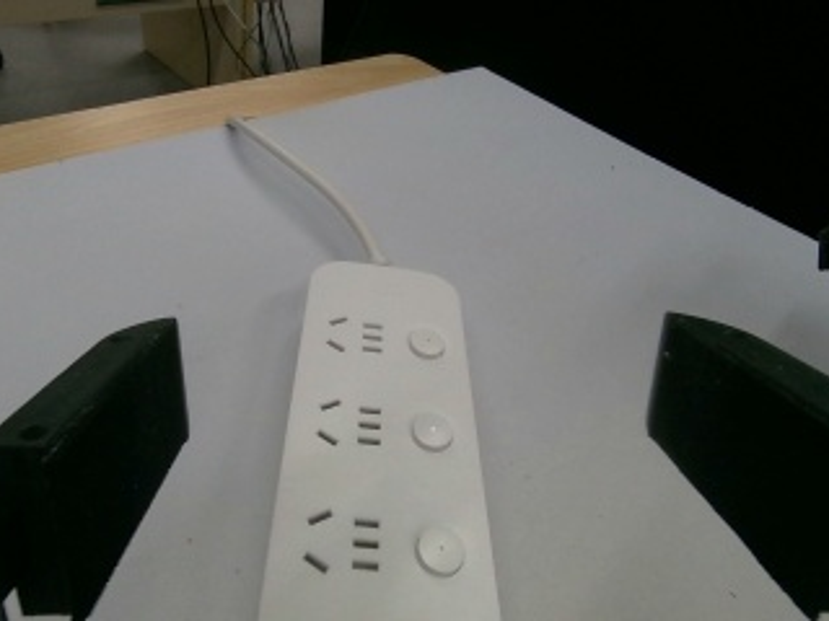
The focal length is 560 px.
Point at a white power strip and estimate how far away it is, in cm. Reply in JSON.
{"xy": [379, 536], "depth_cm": 16.8}
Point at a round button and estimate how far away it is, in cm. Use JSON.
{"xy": [439, 549], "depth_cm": 16.6}
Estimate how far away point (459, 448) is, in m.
0.19
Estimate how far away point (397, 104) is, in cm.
45.8
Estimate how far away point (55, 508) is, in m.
0.06
